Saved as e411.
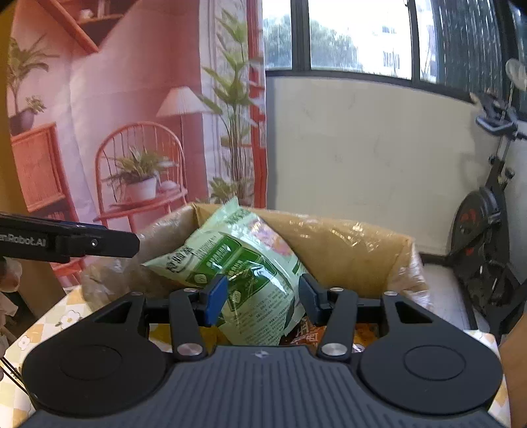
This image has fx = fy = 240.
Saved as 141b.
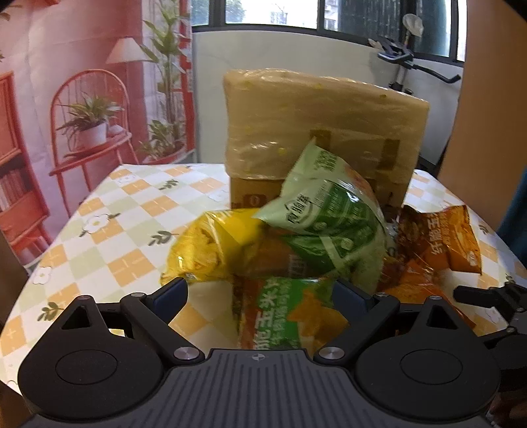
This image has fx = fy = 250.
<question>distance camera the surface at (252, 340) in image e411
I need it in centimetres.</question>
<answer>19.5 cm.</answer>
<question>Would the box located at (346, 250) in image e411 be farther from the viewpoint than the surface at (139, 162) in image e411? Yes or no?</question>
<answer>No.</answer>
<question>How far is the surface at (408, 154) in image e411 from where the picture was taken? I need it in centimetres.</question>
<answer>120.5 cm.</answer>
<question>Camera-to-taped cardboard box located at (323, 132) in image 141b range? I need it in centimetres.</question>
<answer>29.1 cm.</answer>
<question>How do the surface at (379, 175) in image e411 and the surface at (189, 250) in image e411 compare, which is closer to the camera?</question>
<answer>The surface at (189, 250) in image e411.</answer>
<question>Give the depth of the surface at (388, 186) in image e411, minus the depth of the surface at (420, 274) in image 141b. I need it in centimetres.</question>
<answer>110.0 cm.</answer>
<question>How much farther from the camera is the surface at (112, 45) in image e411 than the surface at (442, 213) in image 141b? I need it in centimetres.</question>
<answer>37.7 cm.</answer>
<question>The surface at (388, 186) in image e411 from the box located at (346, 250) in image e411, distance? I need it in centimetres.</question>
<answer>129.6 cm.</answer>
